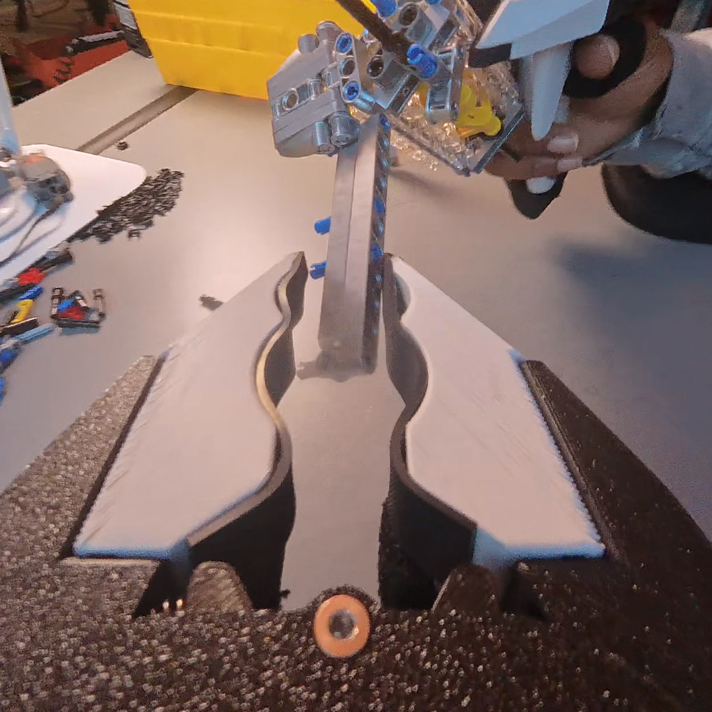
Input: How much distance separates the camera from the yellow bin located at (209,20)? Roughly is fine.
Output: 45 cm
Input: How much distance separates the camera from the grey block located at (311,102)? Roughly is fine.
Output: 15 cm
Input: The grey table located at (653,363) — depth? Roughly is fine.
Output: 26 cm
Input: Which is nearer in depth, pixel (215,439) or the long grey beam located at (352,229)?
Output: Pixel (215,439)
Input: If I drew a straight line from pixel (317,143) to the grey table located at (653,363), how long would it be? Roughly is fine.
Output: 21 cm
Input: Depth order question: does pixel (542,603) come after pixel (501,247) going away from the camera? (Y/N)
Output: N
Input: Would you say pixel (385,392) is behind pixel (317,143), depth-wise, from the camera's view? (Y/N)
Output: Y
